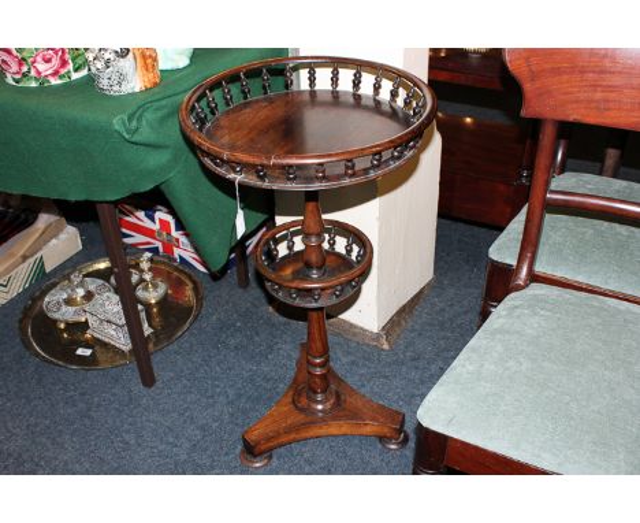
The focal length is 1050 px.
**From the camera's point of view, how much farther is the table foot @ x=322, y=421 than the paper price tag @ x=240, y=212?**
approximately 31 cm

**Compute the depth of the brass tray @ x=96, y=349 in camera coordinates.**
approximately 261 cm

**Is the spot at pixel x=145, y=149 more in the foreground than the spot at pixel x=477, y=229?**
yes

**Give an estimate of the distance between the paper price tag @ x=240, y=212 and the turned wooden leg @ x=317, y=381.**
approximately 48 cm

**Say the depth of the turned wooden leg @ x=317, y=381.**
approximately 227 cm

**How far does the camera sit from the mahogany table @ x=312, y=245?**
approximately 209 cm

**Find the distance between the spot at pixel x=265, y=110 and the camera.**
approximately 209 cm

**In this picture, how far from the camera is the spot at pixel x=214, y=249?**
approximately 230 cm

